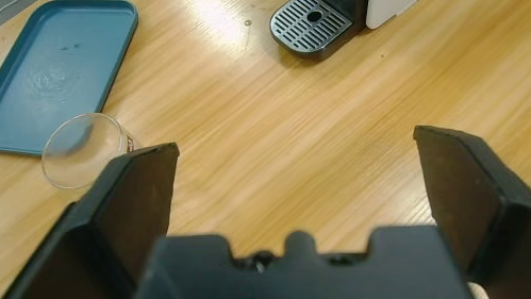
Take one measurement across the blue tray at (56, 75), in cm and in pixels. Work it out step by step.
Actual span ≈ 24.0 cm
Opposite edges: (15, 153), (99, 0)
Apparent span = sqrt((99 - 15)^2 + (153 - 0)^2) = 175 px
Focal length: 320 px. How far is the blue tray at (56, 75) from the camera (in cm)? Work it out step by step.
Distance = focal length * actual span / apparent span = 320 * 24.0 / 175 = 43.9 cm
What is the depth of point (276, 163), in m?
0.340
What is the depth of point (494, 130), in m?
0.328
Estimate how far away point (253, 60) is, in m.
0.394
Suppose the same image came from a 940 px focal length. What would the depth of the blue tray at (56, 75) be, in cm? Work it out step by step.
Distance = focal length * actual span / apparent span = 940 * 24.0 / 175 = 128.9 cm
